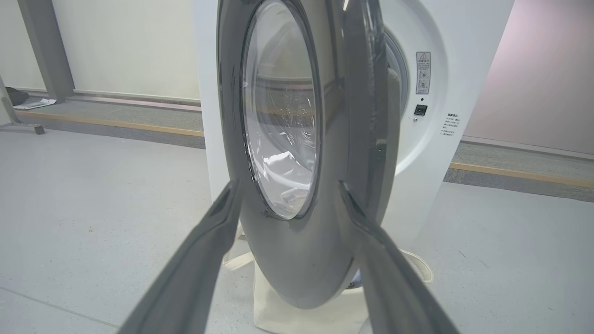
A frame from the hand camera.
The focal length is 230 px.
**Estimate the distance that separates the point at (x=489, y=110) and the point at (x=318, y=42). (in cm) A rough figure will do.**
About 172 cm apart.

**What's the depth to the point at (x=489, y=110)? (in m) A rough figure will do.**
Close to 1.36 m.

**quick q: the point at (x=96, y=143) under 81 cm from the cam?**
No.

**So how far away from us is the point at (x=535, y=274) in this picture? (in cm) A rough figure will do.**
Depth: 70 cm.

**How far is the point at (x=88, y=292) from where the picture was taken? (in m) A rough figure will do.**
Maybe 0.54 m.

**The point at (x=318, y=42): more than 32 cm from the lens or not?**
No.

